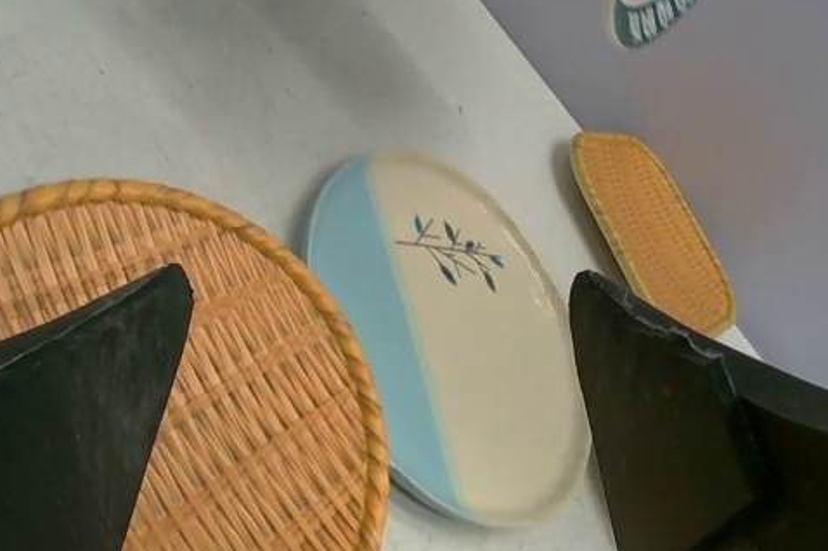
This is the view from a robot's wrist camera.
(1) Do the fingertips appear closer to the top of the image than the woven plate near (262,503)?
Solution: yes
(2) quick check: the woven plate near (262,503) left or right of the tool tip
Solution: left
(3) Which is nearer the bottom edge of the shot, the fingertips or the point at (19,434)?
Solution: the point at (19,434)
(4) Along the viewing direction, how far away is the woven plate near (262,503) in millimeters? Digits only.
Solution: 230
